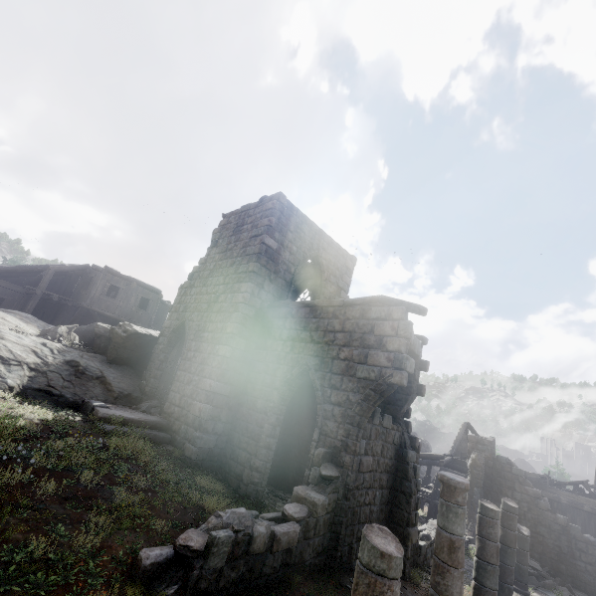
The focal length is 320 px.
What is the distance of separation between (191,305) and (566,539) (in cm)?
2168

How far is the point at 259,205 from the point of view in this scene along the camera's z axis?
14007mm

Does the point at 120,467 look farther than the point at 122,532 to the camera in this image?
Yes

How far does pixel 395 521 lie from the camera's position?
9.55 metres

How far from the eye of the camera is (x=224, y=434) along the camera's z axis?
11.0m

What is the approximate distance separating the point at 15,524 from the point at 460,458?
102ft

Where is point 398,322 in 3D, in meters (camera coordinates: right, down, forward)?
(2.68, 0.66, 8.48)

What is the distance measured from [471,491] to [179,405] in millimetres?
16793

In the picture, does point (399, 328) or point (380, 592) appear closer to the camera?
point (380, 592)

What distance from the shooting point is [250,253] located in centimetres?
1276

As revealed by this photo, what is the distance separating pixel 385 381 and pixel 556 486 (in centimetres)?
2489

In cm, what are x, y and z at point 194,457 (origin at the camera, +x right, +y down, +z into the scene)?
(-327, 504, 1015)

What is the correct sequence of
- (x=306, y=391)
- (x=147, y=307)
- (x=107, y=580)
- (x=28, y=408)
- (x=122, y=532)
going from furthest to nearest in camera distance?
(x=147, y=307) > (x=306, y=391) > (x=28, y=408) > (x=122, y=532) > (x=107, y=580)

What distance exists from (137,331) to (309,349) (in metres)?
9.01

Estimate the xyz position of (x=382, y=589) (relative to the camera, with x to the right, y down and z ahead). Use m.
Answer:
(0.95, 3.28, 3.62)

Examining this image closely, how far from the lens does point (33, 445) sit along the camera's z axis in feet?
22.9

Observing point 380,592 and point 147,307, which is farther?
point 147,307

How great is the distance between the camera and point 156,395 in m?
14.0

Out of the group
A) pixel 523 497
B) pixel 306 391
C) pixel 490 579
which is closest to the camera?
pixel 490 579

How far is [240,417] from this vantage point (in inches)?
436

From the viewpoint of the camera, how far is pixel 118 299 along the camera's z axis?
2314 centimetres

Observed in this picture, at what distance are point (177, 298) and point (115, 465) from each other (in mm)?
9420

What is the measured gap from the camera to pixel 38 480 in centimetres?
591
